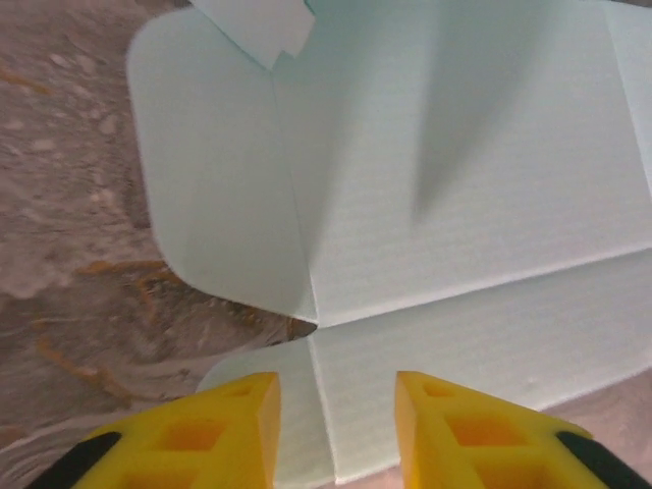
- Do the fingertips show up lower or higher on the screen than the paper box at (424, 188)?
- lower
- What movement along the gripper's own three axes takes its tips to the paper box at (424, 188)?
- 2.8 centimeters right, 3.3 centimeters up and 5.3 centimeters forward
